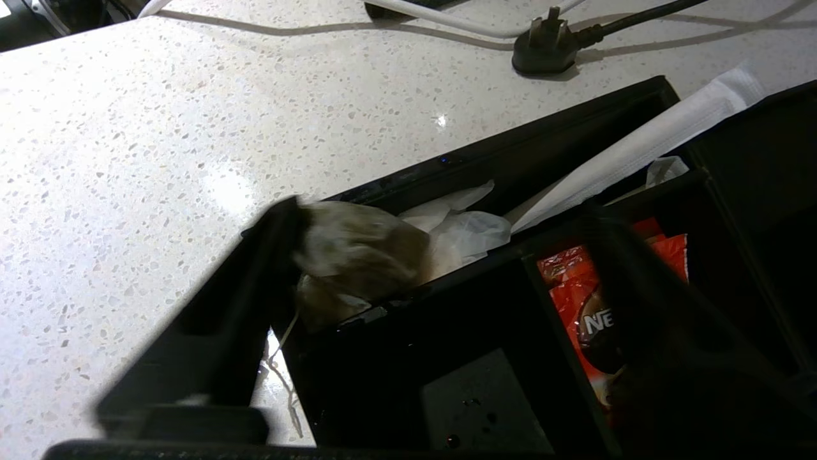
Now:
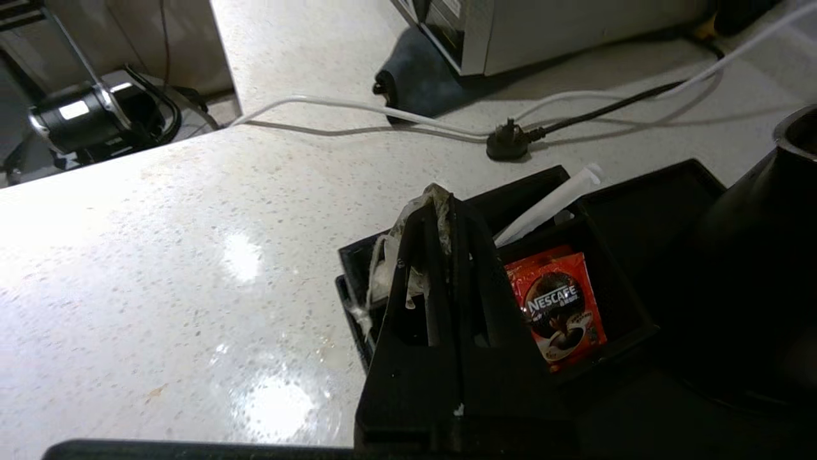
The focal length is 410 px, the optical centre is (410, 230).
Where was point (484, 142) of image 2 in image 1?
[509, 47]
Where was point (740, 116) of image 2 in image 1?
out of view
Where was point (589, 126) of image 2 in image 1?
[663, 27]
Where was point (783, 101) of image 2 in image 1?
out of view
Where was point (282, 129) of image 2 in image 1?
[211, 24]
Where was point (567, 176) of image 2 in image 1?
[673, 97]
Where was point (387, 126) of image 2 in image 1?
[366, 22]
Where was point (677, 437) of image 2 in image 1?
out of view
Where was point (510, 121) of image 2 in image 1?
[554, 13]
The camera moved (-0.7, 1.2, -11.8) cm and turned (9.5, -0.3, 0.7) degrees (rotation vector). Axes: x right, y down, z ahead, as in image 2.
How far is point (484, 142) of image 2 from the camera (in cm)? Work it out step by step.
Same point in image 1: (509, 47)
Lens distortion: small
Corrected for the turn = (509, 47) rotated by (-9.5, 0.3, -0.7) degrees = (504, 122)
Parallax in x = 504 - 484 = 20 px
Pixels from centre = 504 - 410 = 94 px
Depth = (focal length × move right - pixels from centre × move ahead) / parallax = (410 × (-0.7) - 94 × (-11.8)) / 20 = (-287 - (-1109.2)) / 20 = 822.2 / 20 = 41.1 cm
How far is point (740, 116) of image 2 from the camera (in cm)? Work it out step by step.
Same point in image 1: out of view, so can't triangulate
Estimated depth ≈ 43.3 cm
